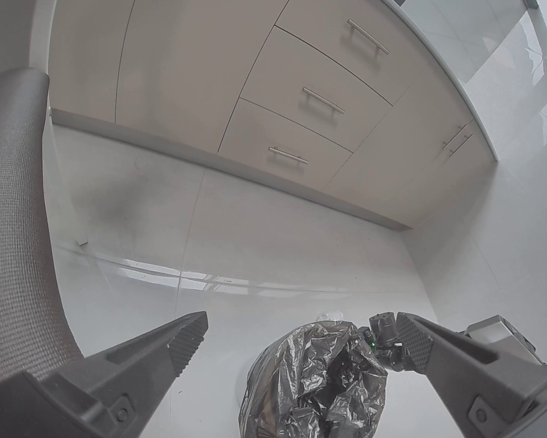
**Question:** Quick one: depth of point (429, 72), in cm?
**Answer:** 43.9 centimeters.

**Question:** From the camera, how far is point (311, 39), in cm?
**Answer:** 41.3 centimeters.

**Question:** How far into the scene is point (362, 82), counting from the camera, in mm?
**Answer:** 498 millimeters.

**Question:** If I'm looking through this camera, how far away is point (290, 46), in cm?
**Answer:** 43.0 centimeters.

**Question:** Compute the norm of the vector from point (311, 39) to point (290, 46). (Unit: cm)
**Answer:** 6.0 centimeters.

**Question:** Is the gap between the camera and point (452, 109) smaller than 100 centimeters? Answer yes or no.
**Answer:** Yes.

